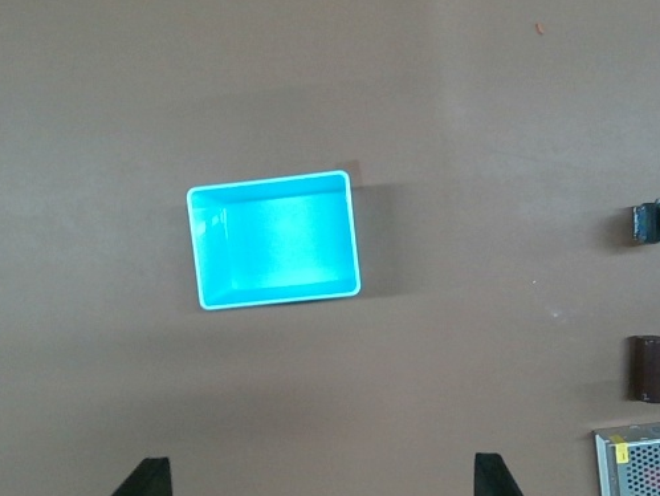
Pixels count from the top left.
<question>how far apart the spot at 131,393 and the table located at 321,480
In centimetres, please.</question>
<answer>21.8 centimeters.</answer>
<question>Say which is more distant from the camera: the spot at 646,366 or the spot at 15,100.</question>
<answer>The spot at 15,100.</answer>
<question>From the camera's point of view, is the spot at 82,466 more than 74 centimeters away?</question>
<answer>No.</answer>
